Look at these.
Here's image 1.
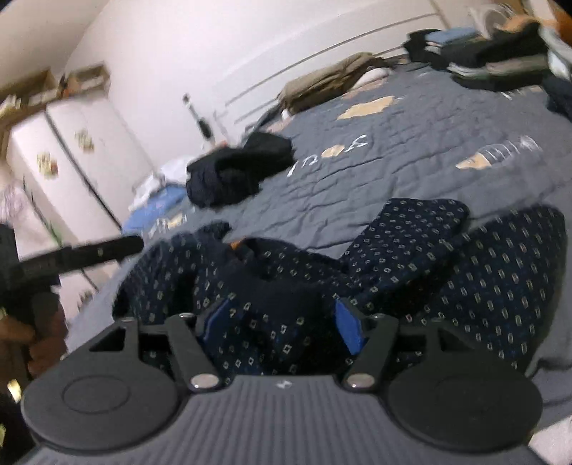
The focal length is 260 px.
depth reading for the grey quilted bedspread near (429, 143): 37 centimeters
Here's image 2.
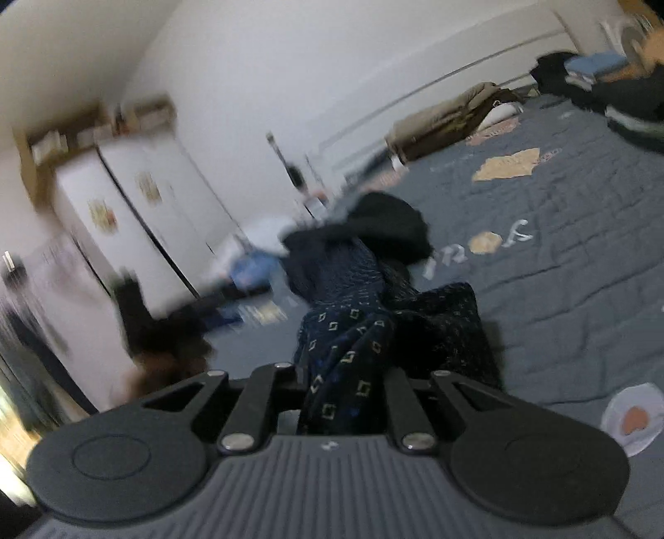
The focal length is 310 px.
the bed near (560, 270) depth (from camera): 32 centimeters
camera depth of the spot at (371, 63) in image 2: 141 centimeters
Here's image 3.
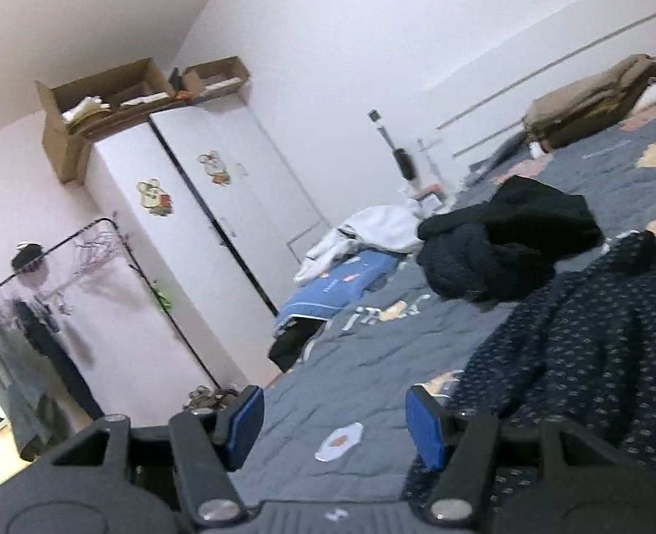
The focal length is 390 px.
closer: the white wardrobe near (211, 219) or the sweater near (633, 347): the sweater
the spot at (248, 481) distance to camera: 50 centimeters
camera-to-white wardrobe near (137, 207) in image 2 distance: 194 centimeters
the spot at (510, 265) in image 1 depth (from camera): 12 centimeters
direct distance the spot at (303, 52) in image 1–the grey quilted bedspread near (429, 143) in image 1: 153 centimeters
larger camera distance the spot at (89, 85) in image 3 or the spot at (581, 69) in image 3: the spot at (89, 85) in image 3
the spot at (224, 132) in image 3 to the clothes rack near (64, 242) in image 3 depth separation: 53 centimeters
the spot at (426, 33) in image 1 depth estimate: 100 centimeters
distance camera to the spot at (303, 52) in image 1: 144 centimeters
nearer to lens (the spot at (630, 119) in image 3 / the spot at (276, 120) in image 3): the spot at (630, 119) in image 3
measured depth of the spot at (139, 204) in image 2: 196 centimeters
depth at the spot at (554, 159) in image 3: 114 centimeters
